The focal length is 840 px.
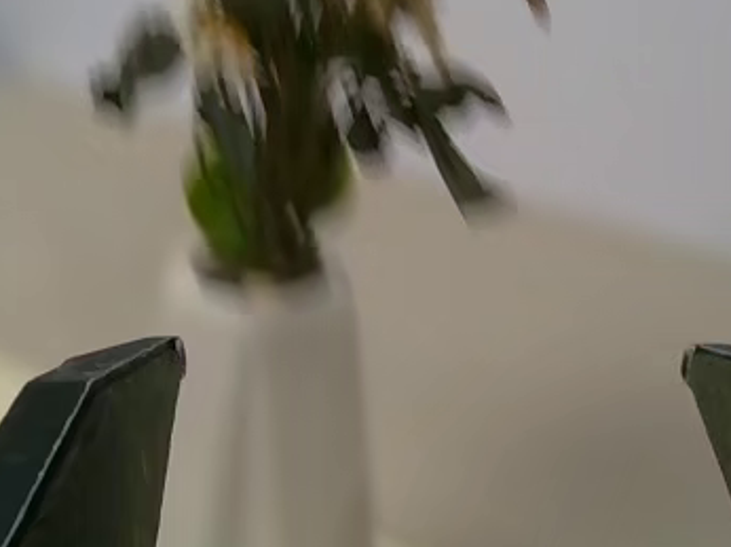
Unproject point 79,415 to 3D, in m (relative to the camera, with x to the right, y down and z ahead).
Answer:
(-0.024, 0.012, 0.071)

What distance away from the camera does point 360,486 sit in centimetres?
21.6

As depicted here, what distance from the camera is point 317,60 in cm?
18.0

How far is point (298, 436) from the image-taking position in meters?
0.194

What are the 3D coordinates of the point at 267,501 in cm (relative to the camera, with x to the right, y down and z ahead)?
(-2.3, 5.3, 19.4)

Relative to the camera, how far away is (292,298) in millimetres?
195

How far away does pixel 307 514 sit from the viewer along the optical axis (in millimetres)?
200

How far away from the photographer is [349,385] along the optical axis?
20.7cm

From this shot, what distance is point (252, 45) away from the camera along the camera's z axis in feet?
0.571

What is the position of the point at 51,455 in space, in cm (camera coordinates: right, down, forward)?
(-2.5, 1.4, 6.6)

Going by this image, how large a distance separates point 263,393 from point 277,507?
29 millimetres

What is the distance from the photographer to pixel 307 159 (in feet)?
0.630

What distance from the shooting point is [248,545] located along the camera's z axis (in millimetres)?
196
